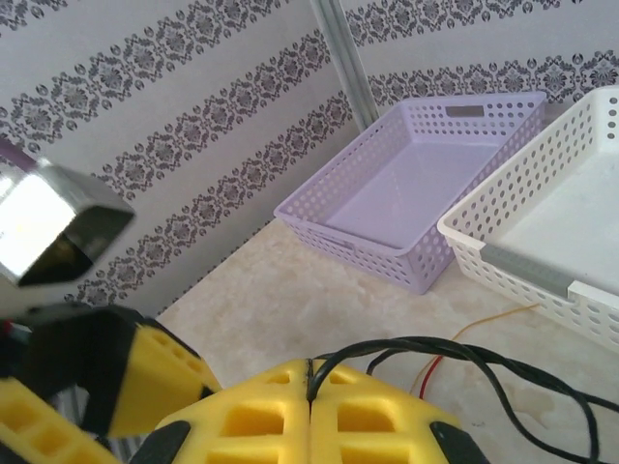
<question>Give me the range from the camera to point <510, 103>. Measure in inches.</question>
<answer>21.4</answer>
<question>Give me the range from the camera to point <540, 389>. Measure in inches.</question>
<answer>12.5</answer>
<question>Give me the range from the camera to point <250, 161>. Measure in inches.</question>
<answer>29.5</answer>
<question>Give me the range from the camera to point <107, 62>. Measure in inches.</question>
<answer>22.3</answer>
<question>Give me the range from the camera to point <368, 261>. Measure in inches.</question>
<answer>18.5</answer>
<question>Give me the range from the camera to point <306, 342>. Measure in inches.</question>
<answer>18.3</answer>
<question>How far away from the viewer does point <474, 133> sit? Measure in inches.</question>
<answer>24.3</answer>
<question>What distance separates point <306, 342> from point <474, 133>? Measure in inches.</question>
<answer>16.9</answer>
